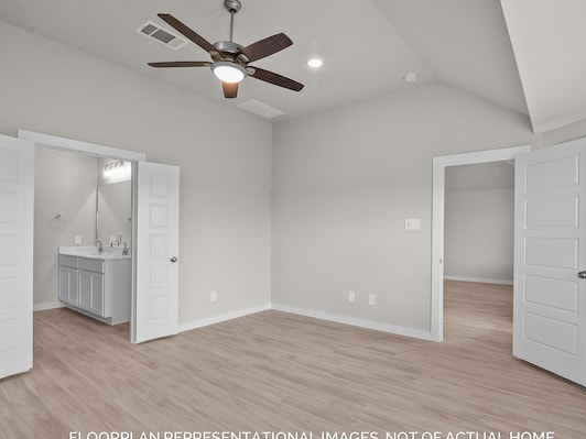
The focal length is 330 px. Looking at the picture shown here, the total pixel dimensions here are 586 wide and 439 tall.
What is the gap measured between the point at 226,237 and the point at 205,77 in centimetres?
212

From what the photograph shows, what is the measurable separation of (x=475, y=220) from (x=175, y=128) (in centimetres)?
782

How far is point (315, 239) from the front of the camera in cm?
499

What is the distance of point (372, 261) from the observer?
4375 millimetres

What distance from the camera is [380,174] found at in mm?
4349

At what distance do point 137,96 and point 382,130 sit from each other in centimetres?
303

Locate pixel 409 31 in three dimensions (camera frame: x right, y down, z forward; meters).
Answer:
(1.02, -1.64, 2.84)

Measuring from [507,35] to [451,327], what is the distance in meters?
3.56

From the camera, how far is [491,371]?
2.93m

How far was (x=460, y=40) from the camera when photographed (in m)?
2.61

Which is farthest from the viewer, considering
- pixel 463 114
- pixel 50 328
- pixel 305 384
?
pixel 50 328

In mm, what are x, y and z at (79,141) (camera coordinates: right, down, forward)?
(-2136, -786, 3504)

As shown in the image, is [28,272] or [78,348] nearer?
[28,272]

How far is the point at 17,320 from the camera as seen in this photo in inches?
118

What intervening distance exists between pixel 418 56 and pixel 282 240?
3.24 m

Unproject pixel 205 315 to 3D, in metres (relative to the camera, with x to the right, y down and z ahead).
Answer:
(-1.18, 1.31, 4.57)

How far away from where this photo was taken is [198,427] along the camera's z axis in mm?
2205

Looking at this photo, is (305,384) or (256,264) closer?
(305,384)

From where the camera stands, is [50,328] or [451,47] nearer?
[451,47]

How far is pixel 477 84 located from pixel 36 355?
5232 mm

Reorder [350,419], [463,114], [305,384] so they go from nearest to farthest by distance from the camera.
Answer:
[350,419]
[305,384]
[463,114]

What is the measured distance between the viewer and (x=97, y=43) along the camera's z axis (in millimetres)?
3393

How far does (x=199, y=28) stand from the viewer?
3.01 meters
